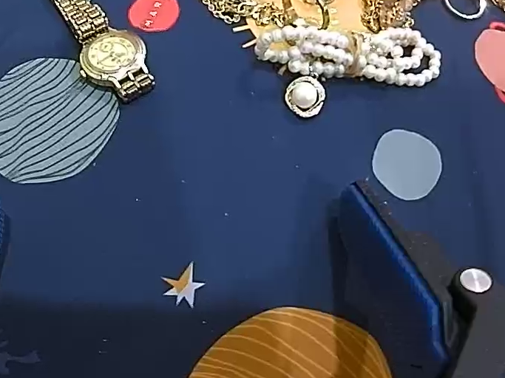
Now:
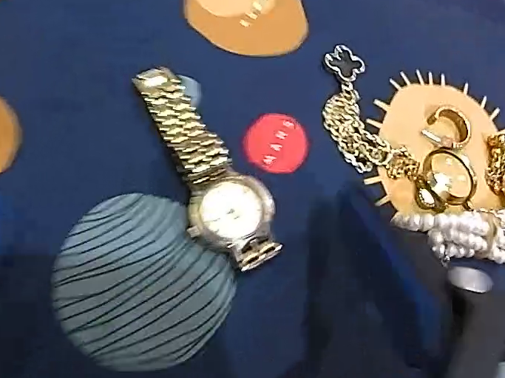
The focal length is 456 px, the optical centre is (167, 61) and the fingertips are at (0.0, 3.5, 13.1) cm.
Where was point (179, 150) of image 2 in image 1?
[74, 22]
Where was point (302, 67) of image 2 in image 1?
out of view
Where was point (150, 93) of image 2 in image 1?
out of view
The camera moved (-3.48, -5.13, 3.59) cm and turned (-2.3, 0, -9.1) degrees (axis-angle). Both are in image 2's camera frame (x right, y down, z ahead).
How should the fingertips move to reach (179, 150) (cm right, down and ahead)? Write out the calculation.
Match in image 1: (74, 22)
Lens distortion: small
Corrected for the turn = (74, 22) rotated by (2.3, 0, 9.1) degrees = (82, -11)
Parallax in y = -11 - 150 = -161 px
Pixels from centre = -11 - 61 = -72 px
Depth = (focal length * move down - pixels from centre * move ahead) / parallax = (456 * (-5.13) - (-72) * 3.59) / (-161) = (-2339.28 - (-258.48)) / (-161) = -2080.8 / (-161) = 12.9 cm
Right of the camera = (x - centre x) * depth / focal length = (179 - 167) * 12.9 / 456 = 0.3 cm
Down from the camera = (y - centre y) * depth / focal length = (150 - 61) * 12.9 / 456 = 2.5 cm
From the fingertips = (right, down, depth) - fingertips = (0.3, 2.5, 12.9) - (0.0, 3.5, 13.1) = (0.3, -1.0, -0.2) cm
If I closed now, would that point be between the fingertips? yes
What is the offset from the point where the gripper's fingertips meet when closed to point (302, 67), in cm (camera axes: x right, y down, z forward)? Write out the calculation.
Match in image 1: out of view, so can't triangulate
Estimated depth ~ 15.2 cm
Right of the camera ~ 4.7 cm
Down from the camera ~ 0.2 cm
From the fingertips = (right, down, depth) - fingertips = (4.7, 0.2, 15.2) - (0.0, 3.5, 13.1) = (4.7, -3.3, 2.1) cm
If I closed now, would that point be between the fingertips? no
